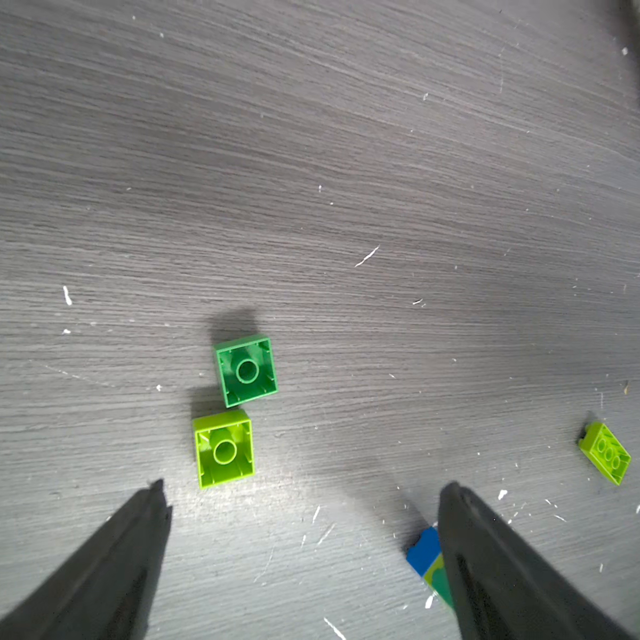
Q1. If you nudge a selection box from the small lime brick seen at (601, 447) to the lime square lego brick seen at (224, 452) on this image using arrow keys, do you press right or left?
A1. left

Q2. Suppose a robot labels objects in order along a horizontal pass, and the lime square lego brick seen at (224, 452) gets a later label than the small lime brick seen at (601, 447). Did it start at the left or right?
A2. right

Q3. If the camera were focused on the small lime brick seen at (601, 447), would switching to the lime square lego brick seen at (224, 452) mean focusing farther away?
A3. no

